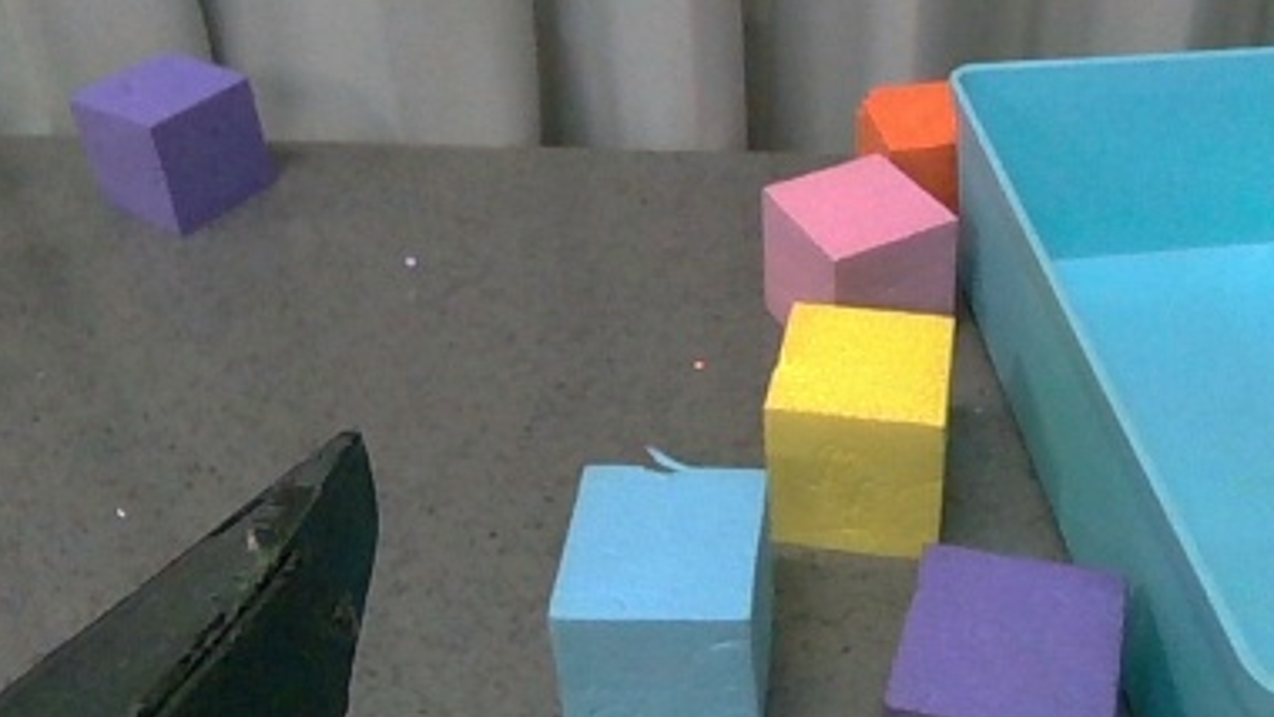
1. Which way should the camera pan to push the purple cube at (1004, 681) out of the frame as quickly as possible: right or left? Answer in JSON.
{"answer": "left"}
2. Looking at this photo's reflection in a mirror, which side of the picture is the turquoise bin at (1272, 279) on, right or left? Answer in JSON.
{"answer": "left"}
